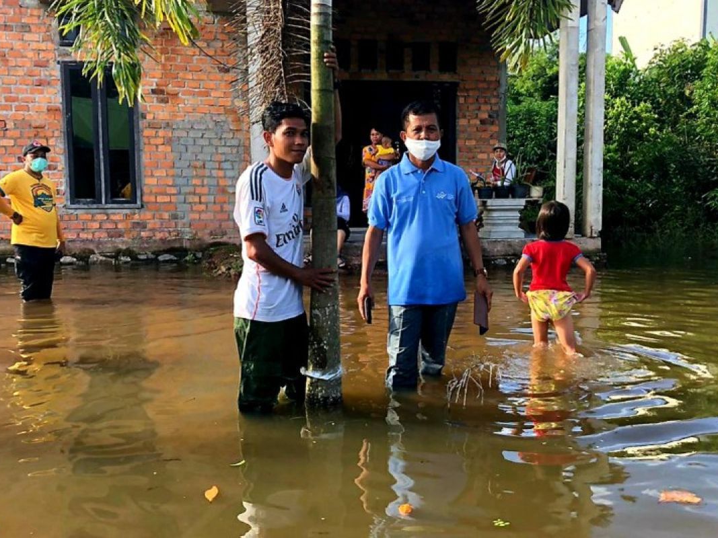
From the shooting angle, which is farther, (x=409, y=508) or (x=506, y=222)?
(x=506, y=222)

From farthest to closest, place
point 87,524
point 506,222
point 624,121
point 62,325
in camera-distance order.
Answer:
1. point 624,121
2. point 506,222
3. point 62,325
4. point 87,524

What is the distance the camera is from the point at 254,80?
8.38 meters

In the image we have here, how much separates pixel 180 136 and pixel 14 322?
5032 millimetres

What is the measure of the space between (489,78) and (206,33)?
186 inches

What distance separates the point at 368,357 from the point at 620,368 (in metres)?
1.78

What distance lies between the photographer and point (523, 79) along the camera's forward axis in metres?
21.4

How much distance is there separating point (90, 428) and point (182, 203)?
303 inches

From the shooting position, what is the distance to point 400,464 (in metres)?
3.49

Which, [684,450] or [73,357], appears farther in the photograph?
[73,357]

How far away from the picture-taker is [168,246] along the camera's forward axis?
11329 mm

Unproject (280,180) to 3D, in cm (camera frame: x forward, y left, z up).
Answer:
(391, 41, 46)

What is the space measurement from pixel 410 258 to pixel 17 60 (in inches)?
342

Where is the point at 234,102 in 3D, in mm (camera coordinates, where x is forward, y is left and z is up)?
(11200, 1870, 2500)

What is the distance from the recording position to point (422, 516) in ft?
9.69

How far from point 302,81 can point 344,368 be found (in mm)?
3507

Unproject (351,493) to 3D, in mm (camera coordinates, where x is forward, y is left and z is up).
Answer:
(3176, 32, -955)

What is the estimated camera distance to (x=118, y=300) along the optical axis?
26.2ft

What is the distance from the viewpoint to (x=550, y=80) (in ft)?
69.4

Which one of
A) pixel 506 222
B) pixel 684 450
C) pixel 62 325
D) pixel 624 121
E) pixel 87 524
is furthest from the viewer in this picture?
pixel 624 121

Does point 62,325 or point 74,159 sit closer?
point 62,325

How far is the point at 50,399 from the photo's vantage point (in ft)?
14.7

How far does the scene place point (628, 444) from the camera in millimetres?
3730
